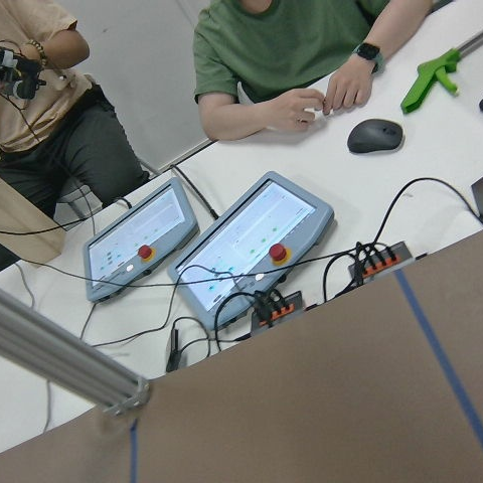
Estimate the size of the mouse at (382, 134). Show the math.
Physical size ≈ 9.7 cm
Edges: (349, 137), (403, 133)
Apparent size = √((403 − 349)² + (137 − 133)²) = 54 px
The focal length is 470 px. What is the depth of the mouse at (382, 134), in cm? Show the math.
Depth = focal length × physical size / apparent size = 470 × 9.7 / 54 = 84.4 cm
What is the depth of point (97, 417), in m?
0.665
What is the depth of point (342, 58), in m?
1.181
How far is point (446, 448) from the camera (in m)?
0.422
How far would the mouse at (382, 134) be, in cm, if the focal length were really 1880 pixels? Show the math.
Depth = focal length × physical size / apparent size = 1880 × 9.7 / 54 = 337.7 cm
